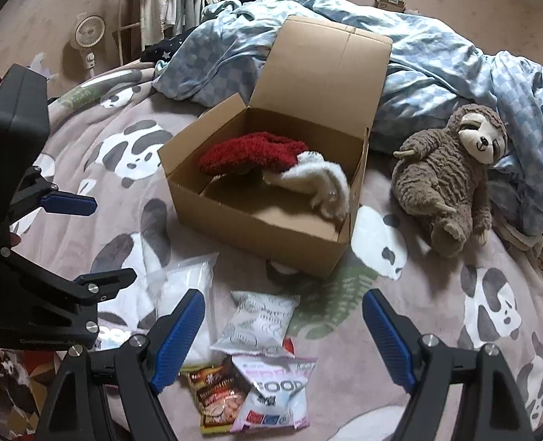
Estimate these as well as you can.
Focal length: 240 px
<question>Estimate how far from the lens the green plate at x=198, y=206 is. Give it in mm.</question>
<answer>green plate not visible</answer>
<question>i need the depth for the snack packets at x=258, y=327
Give it in mm.</question>
<answer>about 234 mm</answer>
